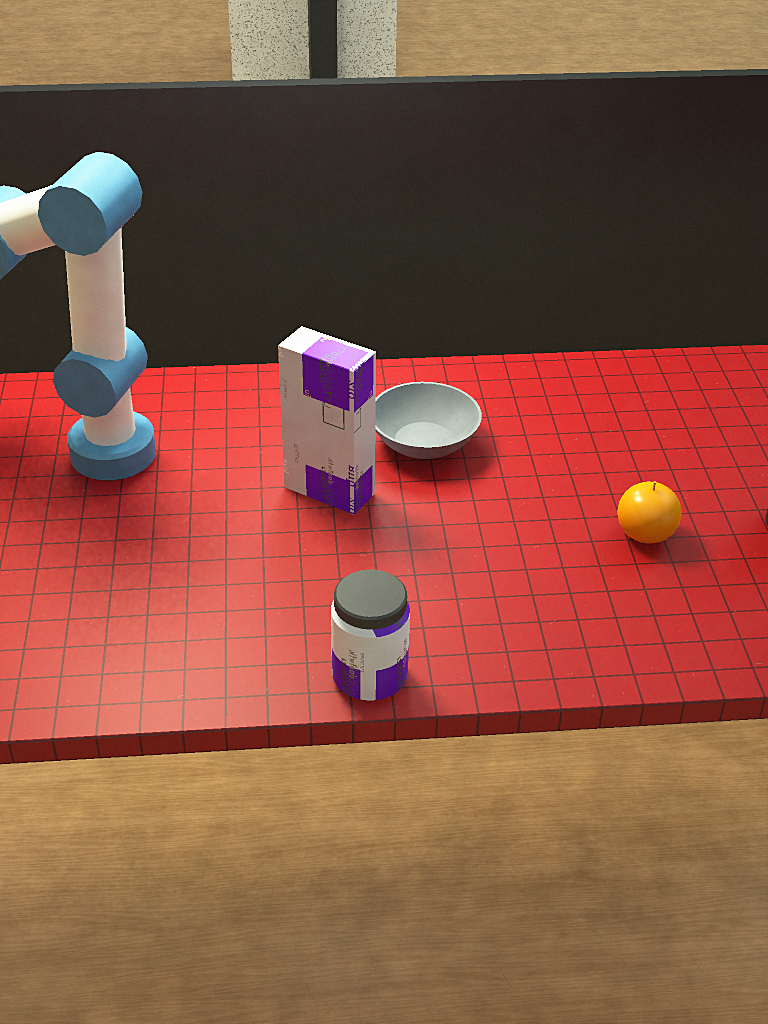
In camera coordinates, the bowl at (x=426, y=419) has a depth of 1.51 m.
In camera coordinates, the box at (x=328, y=418) has a depth of 1.33 m.
distance from the jar at (x=370, y=635) to the box at (x=328, y=418) is roughly 0.28 m
When the jar at (x=370, y=635) and the spot at pixel (x=366, y=40) are compared by camera distance, the farther is the spot at pixel (x=366, y=40).
The depth of the spot at pixel (x=414, y=352) is 1.96 m.
Of the spot at pixel (x=44, y=256) and the spot at pixel (x=129, y=357), the camera is farther from the spot at pixel (x=44, y=256).
The spot at pixel (x=411, y=431) has a depth from the camera of 1.49 m.
The depth of the spot at pixel (x=300, y=357) is 1.30 m.
